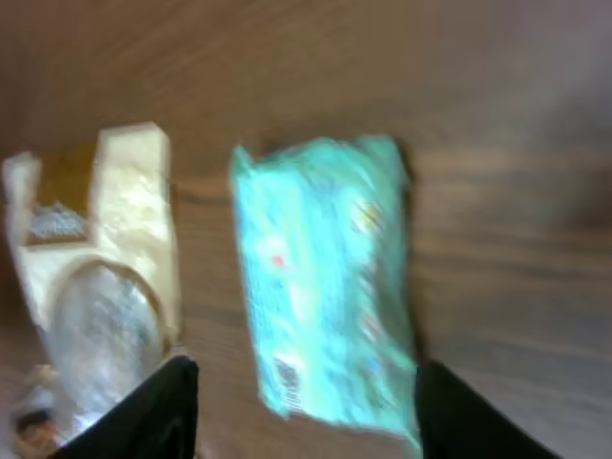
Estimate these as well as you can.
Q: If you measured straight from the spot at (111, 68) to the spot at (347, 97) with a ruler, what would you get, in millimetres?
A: Looks like 167 millimetres.
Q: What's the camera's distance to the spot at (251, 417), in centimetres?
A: The depth is 22.6 centimetres.
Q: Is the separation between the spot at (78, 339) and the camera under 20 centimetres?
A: no
